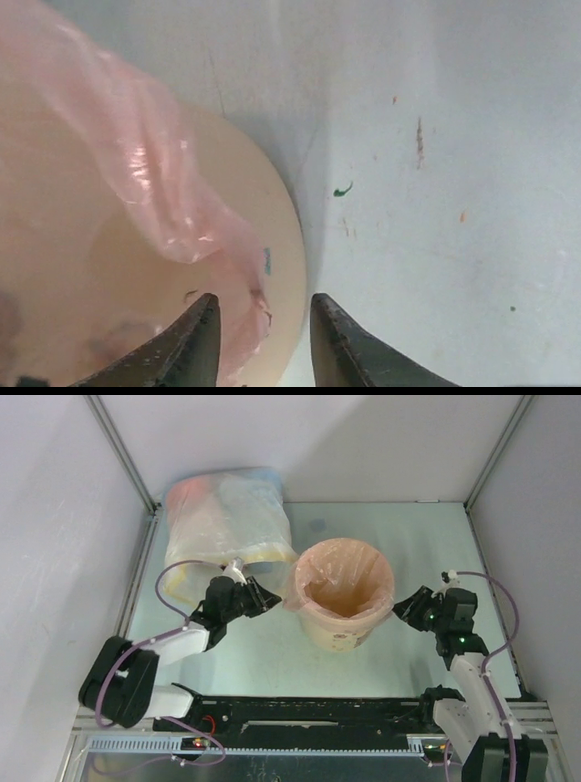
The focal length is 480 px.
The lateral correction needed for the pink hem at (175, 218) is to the left.
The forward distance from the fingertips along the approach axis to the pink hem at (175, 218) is 0.021m.
